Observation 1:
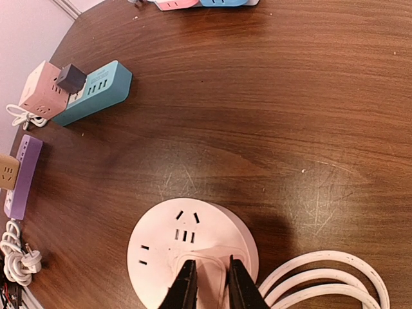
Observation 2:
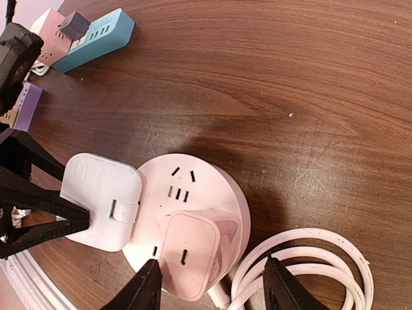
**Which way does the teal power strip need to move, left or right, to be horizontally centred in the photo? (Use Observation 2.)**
right

